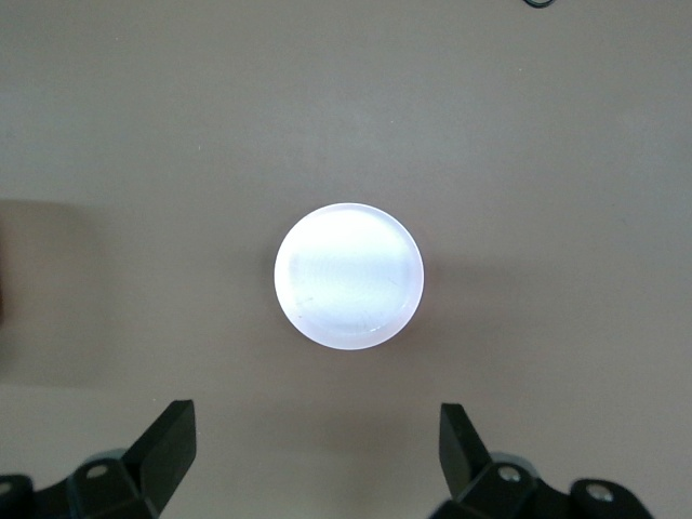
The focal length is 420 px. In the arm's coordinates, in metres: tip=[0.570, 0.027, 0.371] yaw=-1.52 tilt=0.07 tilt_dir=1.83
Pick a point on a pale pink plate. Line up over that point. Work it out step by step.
Pale pink plate: at (348, 275)
Where the gripper would land: (356, 270)
Gap right in the image ≈ -0.009 m
Gap up in the image ≈ -0.006 m
Image right, in the arm's axes = (cos(yaw), sin(yaw)) = (cos(-1.52), sin(-1.52)) = (0.051, -0.999)
Image up, in the arm's axes = (-sin(yaw), cos(yaw)) = (0.999, 0.051)
Move = gap right × image right + gap up × image up = -0.009 × (0.051, -0.999) + (-0.006) × (0.999, 0.051) = (-0.006, 0.009) m
Goal = tip + move = (0.570, 0.027) + (-0.006, 0.009) = (0.564, 0.036) m
Length of the move = √((-0.006)² + 0.009²) = 0.011 m
Lined up before moving (within 0.02 m)? 0.011 < 0.02, so yes
